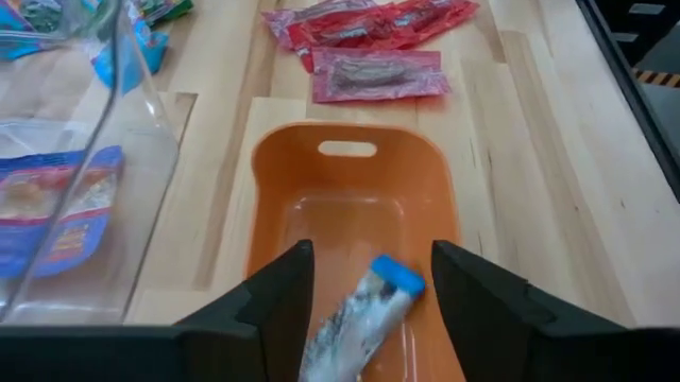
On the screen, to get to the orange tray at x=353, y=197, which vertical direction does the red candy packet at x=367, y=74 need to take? Down
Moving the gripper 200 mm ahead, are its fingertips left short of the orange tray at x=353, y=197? Nope
